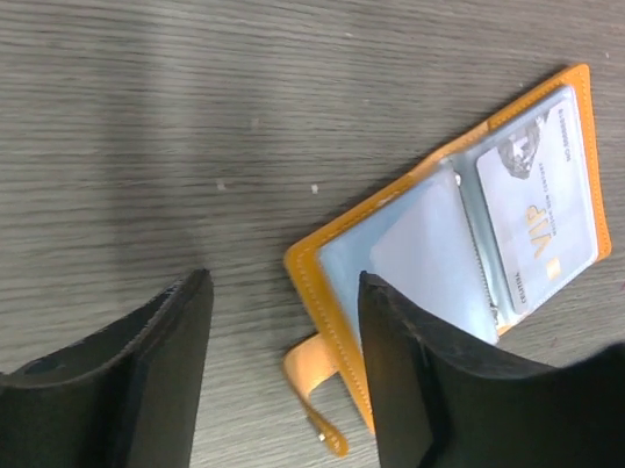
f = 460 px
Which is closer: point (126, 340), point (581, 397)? Point (581, 397)
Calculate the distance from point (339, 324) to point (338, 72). Approx. 0.091 m
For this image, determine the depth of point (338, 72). Approx. 0.156 m
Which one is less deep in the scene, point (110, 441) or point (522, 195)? Point (110, 441)
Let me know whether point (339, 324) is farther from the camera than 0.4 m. Nope
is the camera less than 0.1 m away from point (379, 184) Nope
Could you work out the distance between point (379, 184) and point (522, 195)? Approx. 0.067 m
